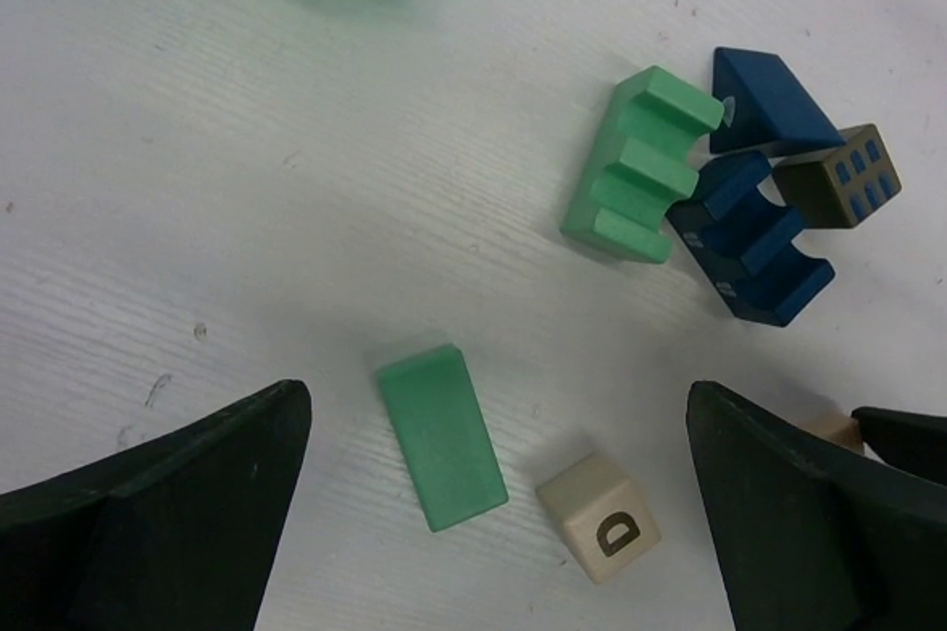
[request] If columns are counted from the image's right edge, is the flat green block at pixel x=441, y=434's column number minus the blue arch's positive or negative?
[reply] positive
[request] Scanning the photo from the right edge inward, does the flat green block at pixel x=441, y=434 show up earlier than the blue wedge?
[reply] no
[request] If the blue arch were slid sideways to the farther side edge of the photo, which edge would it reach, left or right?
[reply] left
